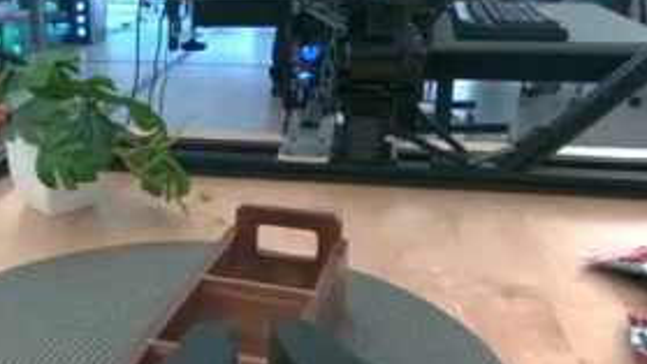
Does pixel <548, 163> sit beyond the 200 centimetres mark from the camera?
nope
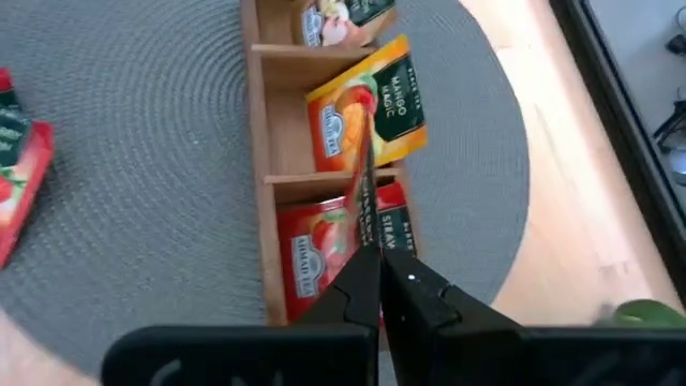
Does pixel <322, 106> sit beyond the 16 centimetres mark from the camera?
yep
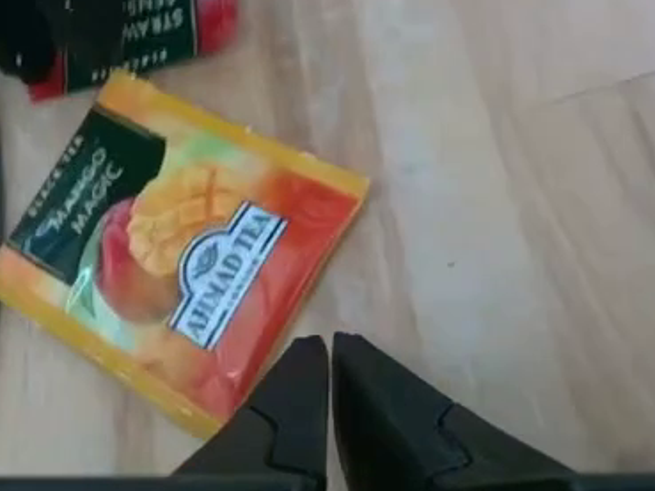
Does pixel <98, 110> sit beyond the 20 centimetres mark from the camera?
nope
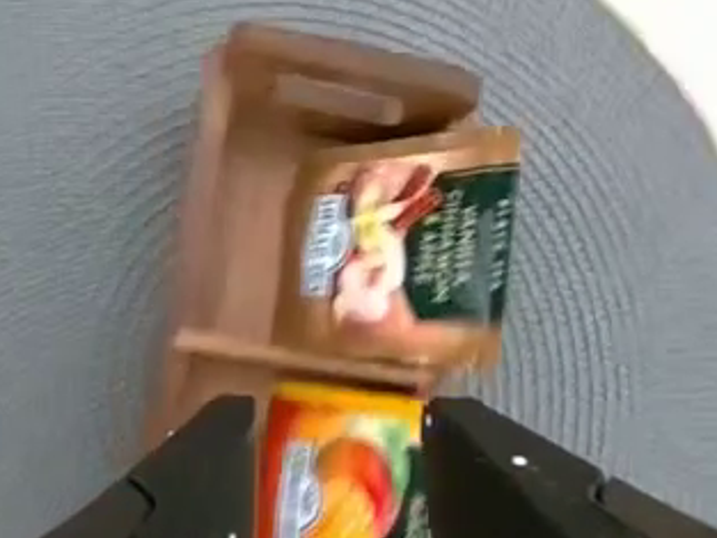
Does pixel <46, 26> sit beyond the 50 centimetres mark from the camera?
nope
